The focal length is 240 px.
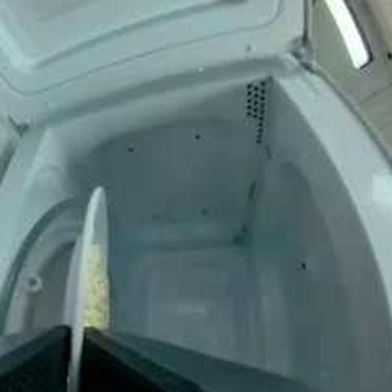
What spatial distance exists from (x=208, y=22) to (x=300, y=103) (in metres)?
0.072

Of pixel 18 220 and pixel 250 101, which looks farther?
pixel 250 101

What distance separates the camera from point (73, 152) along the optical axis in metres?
0.200

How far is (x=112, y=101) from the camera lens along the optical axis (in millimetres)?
173

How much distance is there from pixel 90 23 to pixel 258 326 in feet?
1.144

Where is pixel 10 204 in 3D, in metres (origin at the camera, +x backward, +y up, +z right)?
(-0.127, -0.005, -0.117)

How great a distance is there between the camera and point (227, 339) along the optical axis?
306 millimetres

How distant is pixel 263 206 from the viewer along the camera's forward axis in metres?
0.272

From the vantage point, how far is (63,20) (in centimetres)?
12.8

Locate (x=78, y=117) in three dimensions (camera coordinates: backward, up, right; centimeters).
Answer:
(-17.4, 6.4, -8.7)

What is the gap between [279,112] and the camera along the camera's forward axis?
17.3cm

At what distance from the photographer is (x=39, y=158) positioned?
0.525 ft

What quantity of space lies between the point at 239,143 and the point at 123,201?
14.3cm

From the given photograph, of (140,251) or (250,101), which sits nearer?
(250,101)

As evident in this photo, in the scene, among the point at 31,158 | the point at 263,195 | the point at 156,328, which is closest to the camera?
the point at 31,158

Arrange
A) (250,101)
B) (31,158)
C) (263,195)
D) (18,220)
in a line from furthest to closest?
(263,195) > (250,101) > (31,158) > (18,220)

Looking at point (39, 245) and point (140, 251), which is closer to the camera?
point (39, 245)

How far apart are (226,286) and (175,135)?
22.7 centimetres

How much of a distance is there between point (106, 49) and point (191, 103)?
0.071 meters

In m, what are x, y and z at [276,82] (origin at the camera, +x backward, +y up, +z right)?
(-0.169, 0.074, 0.057)

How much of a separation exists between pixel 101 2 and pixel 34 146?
0.117 m

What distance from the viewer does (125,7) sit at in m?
0.134

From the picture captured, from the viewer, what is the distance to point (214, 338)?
30.8 cm
